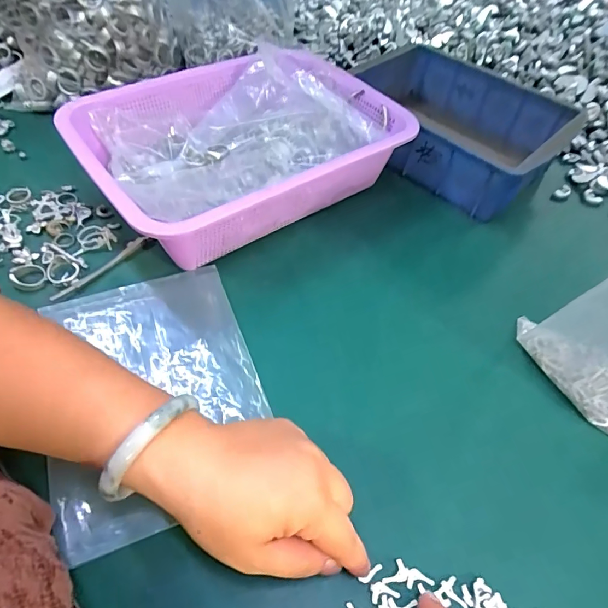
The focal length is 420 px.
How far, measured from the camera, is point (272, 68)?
0.455m

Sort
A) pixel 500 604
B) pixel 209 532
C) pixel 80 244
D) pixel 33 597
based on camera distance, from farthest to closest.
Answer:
pixel 80 244
pixel 500 604
pixel 209 532
pixel 33 597

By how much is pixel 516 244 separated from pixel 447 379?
0.197 meters

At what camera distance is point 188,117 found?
1.518 feet

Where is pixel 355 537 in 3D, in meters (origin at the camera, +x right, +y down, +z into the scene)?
(0.028, 0.129, 0.234)

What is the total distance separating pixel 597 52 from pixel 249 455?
0.674 meters

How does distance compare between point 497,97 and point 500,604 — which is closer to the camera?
point 500,604

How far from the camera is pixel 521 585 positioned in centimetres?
25.5

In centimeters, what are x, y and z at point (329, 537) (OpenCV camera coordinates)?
(1.3, 12.1, 22.0)

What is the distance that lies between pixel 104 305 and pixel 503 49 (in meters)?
0.619

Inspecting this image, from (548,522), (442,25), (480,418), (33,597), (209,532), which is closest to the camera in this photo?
(33,597)

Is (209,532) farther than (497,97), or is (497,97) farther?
(497,97)

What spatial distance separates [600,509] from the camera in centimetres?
29.0

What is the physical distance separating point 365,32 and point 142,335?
23.95 inches

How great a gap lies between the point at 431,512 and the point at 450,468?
0.035 meters

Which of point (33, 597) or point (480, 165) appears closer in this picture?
point (33, 597)

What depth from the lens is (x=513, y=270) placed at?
0.423 m

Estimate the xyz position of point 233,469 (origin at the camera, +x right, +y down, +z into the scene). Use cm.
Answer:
(-3.6, 8.5, 21.6)

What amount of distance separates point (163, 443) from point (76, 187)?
0.344 m

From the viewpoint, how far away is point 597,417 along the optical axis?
31.8cm

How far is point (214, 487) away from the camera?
0.693 ft

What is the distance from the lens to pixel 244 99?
47.4 centimetres

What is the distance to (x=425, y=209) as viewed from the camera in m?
0.477
